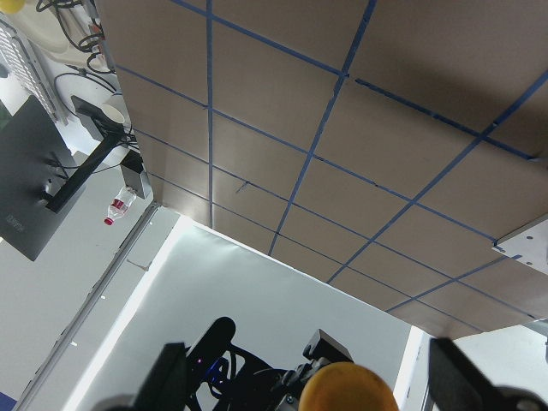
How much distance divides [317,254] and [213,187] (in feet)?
1.31

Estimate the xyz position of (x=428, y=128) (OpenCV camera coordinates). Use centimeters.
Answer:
(25.3, -12.9, 66.0)

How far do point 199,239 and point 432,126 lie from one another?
197.5cm

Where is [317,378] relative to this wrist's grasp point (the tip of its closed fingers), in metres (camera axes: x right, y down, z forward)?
(0.006, 0.016, 0.008)

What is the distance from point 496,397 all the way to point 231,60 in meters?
0.70

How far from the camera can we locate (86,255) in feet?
7.79

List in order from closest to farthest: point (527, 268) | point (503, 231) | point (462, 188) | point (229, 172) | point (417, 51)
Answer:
point (417, 51)
point (462, 188)
point (503, 231)
point (527, 268)
point (229, 172)

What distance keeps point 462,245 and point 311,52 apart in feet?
1.85

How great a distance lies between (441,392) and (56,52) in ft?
3.86

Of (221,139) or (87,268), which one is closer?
(221,139)

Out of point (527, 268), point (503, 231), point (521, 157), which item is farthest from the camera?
point (527, 268)

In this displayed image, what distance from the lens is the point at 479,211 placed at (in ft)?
2.57

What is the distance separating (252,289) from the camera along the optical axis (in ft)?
7.74

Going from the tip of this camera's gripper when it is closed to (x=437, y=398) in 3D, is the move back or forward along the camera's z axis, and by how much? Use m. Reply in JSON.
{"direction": "back", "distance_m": 0.021}

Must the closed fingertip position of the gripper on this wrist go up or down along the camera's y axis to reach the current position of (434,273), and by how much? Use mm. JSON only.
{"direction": "down", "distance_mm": 125}

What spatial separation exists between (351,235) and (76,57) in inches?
33.41

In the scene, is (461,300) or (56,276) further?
(56,276)

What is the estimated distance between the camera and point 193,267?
2408 mm

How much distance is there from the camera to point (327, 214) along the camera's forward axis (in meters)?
1.05

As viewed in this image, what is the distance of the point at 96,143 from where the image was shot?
1.45 metres

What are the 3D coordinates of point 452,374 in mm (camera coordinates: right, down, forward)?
(55, 53, 124)

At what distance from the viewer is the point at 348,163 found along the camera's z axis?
83.0 cm

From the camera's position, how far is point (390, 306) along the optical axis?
1409mm

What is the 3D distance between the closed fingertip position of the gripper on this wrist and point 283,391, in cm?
14.3

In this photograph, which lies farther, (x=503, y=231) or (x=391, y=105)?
(x=503, y=231)

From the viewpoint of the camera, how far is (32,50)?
1112 millimetres

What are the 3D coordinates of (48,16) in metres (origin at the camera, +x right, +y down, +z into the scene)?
(-0.525, -0.436, 0.913)
